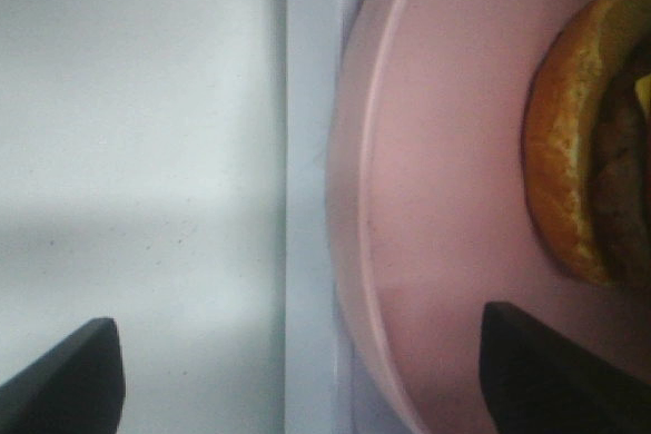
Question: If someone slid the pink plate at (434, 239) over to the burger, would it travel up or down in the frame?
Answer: Up

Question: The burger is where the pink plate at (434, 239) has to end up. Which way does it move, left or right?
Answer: Right

